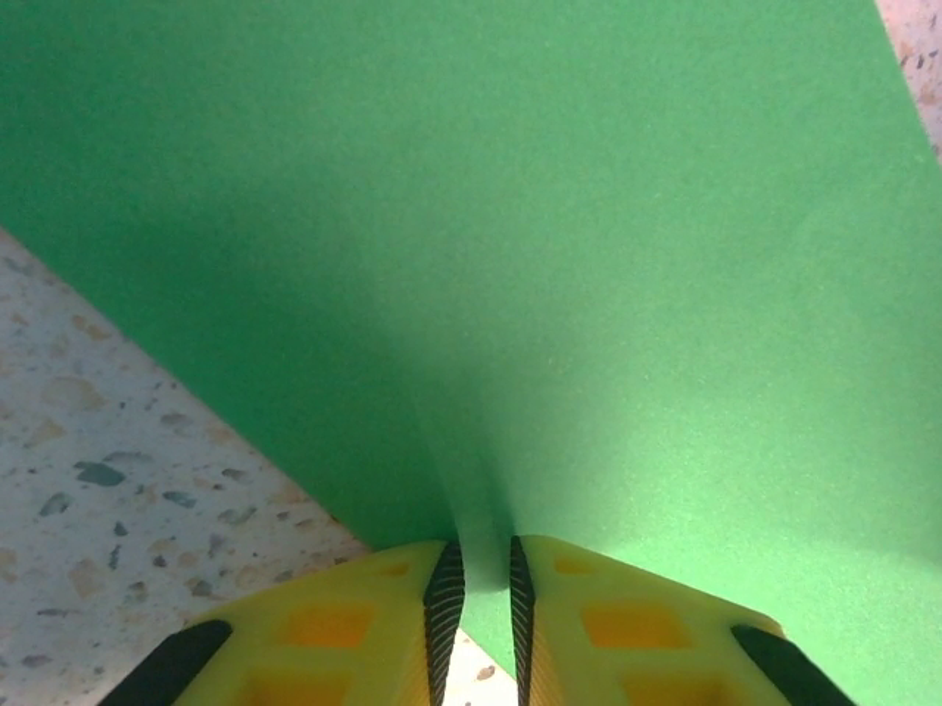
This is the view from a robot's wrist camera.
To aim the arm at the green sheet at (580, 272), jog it 0.014 m to the right and 0.046 m up.
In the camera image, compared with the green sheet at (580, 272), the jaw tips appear lower.
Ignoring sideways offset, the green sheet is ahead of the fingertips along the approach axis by 0.009 m.
